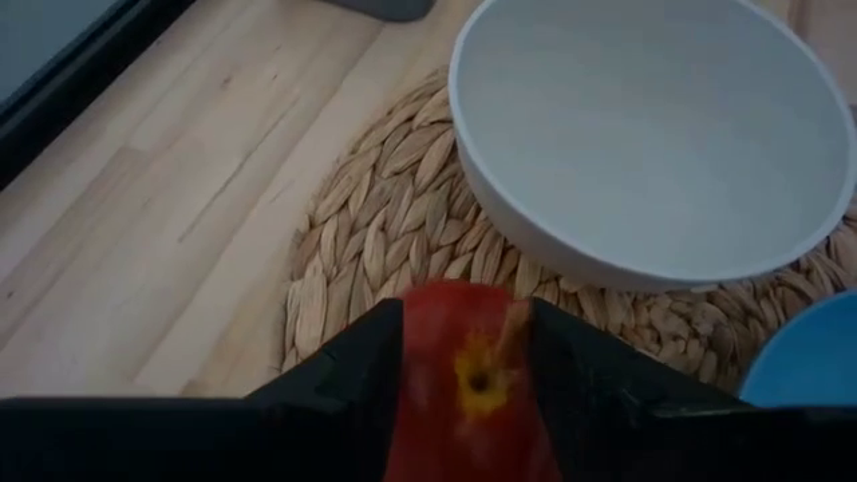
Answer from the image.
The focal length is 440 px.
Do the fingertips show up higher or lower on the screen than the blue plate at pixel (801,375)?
higher
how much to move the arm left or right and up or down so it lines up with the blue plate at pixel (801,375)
14.5 cm to the right / 5.7 cm down
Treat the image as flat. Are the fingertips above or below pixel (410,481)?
above
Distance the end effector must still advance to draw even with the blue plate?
about 5.4 cm
